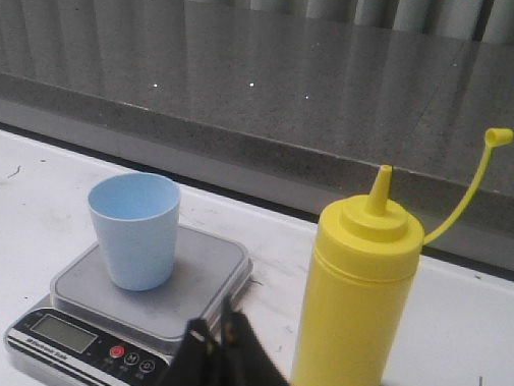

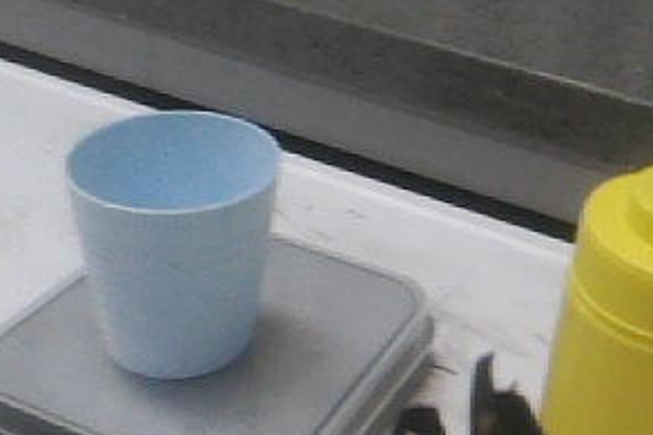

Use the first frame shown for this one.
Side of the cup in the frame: left.
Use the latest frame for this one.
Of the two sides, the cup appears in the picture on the left.
